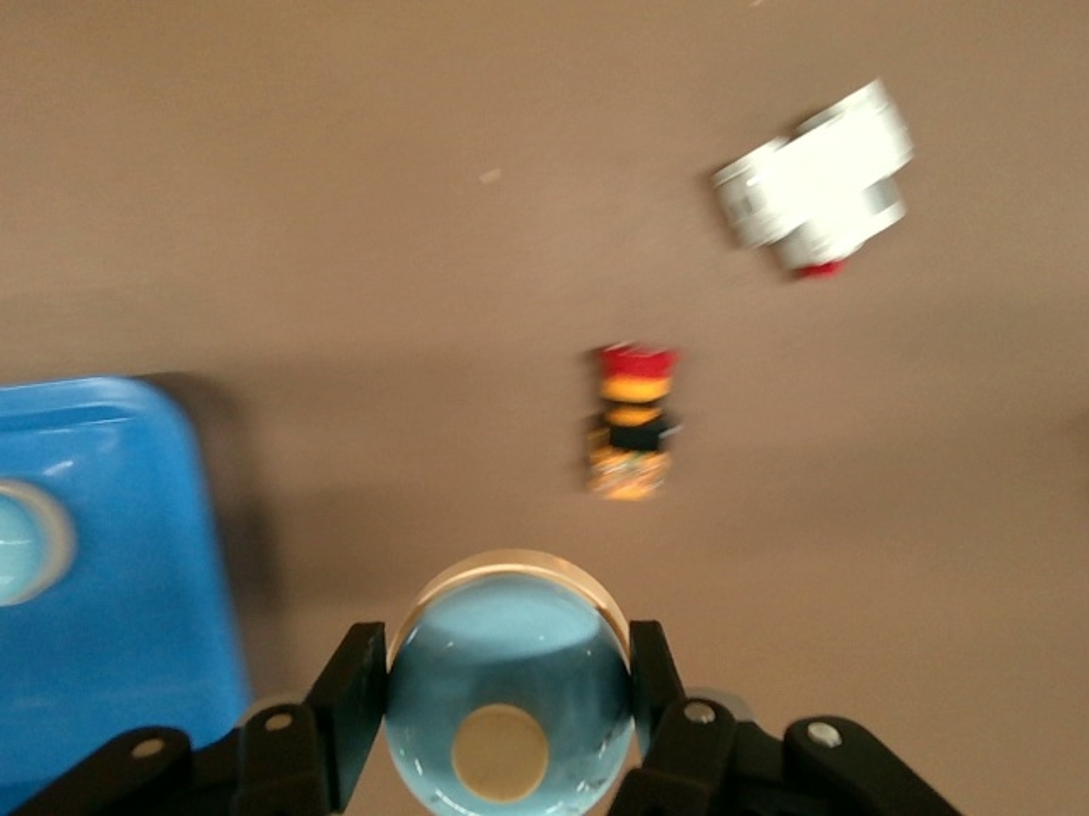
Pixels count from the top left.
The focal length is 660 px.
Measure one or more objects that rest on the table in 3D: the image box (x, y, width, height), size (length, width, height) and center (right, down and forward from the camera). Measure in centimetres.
1. white plastic toy: [713, 80, 199, 195]; [10.9, 6.9, 3.4]; [15.1, -11.7, 33.8] cm
2. red yellow black toy: [589, 343, 88, 157]; [7.8, 4.0, 3.2]; [4.4, 0.7, 34.7] cm

